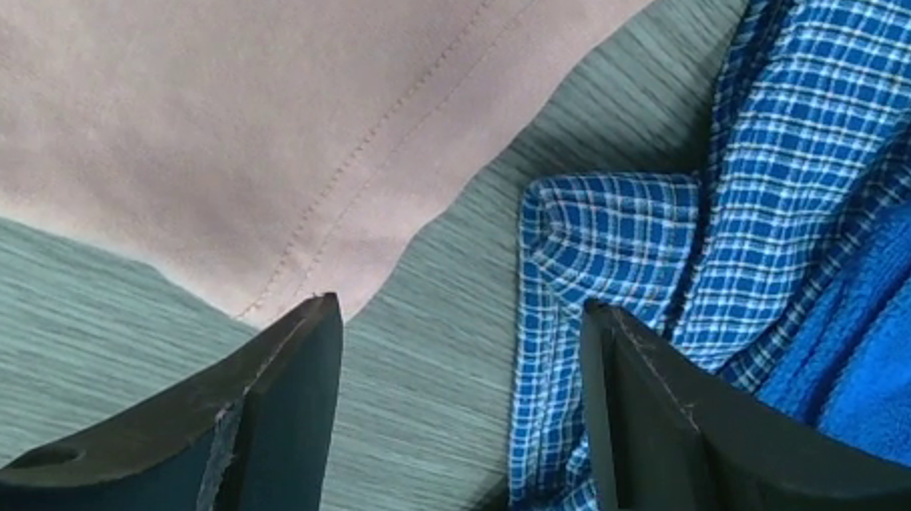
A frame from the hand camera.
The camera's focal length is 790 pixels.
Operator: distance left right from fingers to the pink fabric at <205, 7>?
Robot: 46 millimetres left
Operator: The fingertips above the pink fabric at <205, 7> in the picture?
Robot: no
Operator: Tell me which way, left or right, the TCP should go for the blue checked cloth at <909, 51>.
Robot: right
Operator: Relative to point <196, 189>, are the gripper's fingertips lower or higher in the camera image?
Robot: lower
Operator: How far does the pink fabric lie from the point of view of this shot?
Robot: 138 millimetres
